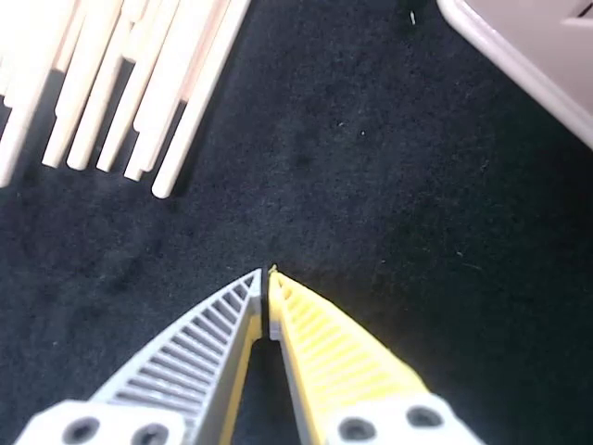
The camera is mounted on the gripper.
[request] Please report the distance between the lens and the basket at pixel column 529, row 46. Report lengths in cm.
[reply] Around 14.1cm
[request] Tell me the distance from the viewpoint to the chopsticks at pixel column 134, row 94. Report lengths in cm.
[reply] Around 16.1cm
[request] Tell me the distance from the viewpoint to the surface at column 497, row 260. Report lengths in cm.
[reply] Around 14.2cm
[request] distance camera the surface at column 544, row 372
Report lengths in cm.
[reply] Around 14.0cm
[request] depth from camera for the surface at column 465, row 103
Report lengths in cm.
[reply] Around 14.5cm
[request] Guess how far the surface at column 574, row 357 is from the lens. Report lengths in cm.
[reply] Around 13.7cm
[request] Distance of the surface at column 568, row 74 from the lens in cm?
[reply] Around 13.9cm
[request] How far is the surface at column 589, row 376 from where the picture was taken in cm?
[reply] Around 13.6cm
